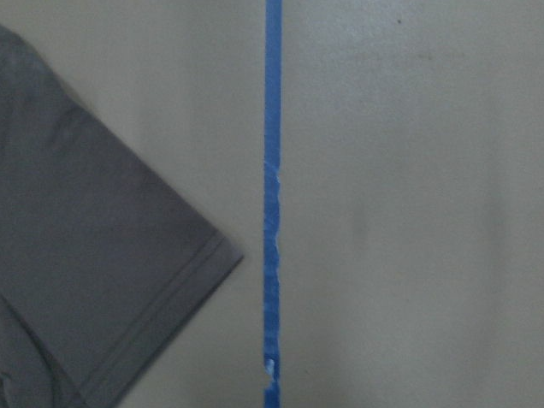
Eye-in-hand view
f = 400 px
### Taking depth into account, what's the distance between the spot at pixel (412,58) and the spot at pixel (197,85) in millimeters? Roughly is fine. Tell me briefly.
Roughly 133 mm.

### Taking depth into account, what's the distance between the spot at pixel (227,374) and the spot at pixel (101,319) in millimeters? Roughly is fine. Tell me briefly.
Roughly 89 mm.

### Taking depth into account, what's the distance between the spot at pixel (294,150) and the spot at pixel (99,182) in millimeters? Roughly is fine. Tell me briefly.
Roughly 129 mm.

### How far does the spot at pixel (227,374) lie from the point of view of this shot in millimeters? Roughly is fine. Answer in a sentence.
Its depth is about 247 mm.

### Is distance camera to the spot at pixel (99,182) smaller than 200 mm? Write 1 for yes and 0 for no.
0

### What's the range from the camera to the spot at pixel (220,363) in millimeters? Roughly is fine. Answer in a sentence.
It's roughly 248 mm from the lens.

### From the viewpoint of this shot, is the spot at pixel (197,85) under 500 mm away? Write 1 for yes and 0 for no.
1

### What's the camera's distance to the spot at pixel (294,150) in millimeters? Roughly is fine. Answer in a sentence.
It's about 244 mm away.

